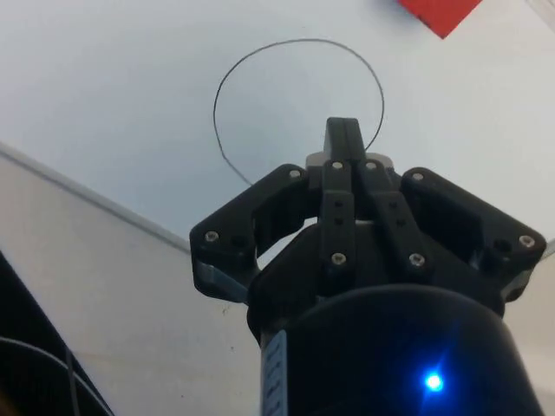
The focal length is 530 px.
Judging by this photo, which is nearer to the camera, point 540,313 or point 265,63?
point 265,63

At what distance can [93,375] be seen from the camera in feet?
2.445

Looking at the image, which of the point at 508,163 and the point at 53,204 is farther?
the point at 53,204

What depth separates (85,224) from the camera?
54.7 centimetres

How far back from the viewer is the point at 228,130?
45.7cm

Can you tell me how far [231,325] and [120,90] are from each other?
330mm

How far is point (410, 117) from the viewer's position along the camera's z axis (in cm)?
43.9

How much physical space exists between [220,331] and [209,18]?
398mm

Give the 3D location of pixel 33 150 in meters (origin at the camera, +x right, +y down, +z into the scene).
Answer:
(-0.224, -0.061, 0.485)

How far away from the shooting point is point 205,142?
0.468 metres

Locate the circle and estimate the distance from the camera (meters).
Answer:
(299, 96), 0.431 meters

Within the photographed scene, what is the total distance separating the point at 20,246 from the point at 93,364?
22.7 cm

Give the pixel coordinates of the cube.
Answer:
(438,13)

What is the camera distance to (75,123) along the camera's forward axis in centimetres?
46.3

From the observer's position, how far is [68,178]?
1.652 feet

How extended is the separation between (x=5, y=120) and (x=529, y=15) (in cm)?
43.2

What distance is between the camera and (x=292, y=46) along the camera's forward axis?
40.4 centimetres

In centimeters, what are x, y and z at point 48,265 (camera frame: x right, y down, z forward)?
(-25.8, 5.4, 59.6)

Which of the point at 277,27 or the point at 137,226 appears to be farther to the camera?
the point at 137,226
